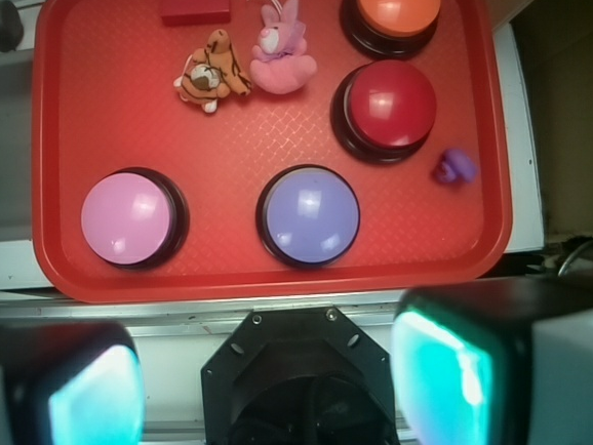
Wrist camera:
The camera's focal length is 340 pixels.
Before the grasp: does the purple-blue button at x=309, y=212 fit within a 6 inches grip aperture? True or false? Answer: true
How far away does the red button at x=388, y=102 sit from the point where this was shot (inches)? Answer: approx. 10 inches
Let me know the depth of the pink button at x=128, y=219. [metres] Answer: approx. 0.25 metres
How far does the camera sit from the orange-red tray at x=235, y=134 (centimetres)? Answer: approx. 29 centimetres
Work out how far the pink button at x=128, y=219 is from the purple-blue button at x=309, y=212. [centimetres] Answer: approx. 13 centimetres
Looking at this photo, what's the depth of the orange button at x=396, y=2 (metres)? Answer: approx. 0.27 metres
